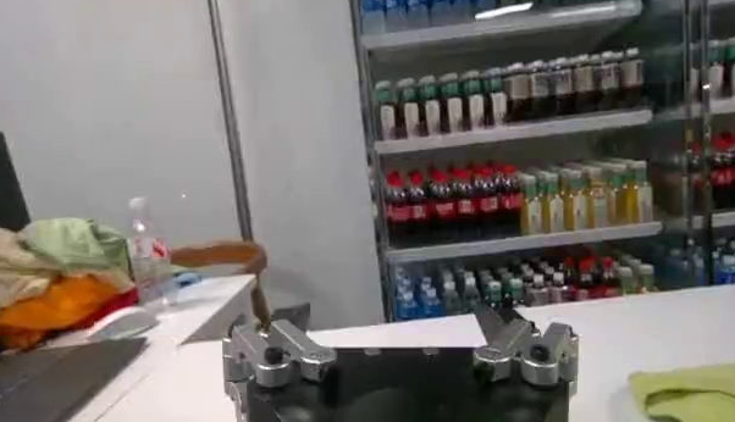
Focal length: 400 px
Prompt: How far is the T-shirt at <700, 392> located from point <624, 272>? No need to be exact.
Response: 1.1 meters

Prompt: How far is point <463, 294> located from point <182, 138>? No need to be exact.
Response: 1.5 meters

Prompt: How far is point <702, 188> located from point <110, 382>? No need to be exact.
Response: 1.5 meters

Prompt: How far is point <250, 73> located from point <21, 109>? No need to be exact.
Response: 1.1 meters

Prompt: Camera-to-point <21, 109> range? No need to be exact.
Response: 1.9 meters

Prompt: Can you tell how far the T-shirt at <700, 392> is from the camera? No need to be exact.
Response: 0.4 meters

